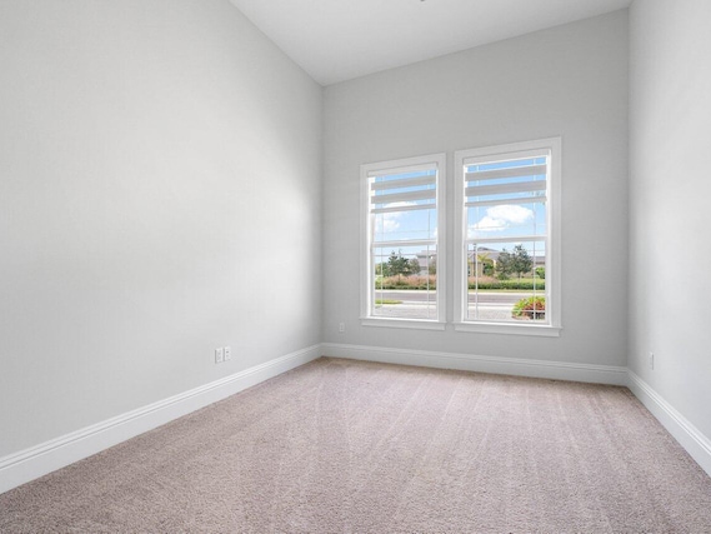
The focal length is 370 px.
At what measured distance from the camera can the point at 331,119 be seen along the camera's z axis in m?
4.50

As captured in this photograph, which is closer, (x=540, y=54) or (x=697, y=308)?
(x=697, y=308)

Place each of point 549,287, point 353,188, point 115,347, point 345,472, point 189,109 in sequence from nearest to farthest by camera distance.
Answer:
1. point 345,472
2. point 115,347
3. point 189,109
4. point 549,287
5. point 353,188

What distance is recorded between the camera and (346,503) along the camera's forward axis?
5.45 feet

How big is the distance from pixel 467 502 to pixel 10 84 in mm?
2957

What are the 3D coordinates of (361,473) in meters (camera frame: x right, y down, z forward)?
(0.03, 1.07, 1.90)

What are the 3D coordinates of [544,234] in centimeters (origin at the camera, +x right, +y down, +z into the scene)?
(186, -32, 354)

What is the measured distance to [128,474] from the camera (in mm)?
1944

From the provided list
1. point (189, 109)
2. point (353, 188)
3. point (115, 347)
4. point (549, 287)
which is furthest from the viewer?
point (353, 188)

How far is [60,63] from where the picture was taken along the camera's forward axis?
2.05m

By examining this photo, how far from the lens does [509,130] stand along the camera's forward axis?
3603mm

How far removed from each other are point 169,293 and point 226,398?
1.04 m

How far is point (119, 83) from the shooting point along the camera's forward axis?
2335 millimetres

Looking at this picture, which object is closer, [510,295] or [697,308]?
[697,308]

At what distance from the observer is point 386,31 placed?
3540 millimetres

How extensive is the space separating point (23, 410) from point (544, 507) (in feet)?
8.33

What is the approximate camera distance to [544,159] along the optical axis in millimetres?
3534

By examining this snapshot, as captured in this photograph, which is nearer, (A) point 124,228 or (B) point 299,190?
(A) point 124,228

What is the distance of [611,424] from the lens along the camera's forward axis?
7.95 ft

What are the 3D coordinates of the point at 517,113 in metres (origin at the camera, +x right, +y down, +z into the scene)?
(1.61, -1.52, 3.57)

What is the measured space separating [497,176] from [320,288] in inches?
92.7

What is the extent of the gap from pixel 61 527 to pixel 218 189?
2273 millimetres

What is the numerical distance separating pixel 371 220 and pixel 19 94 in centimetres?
311
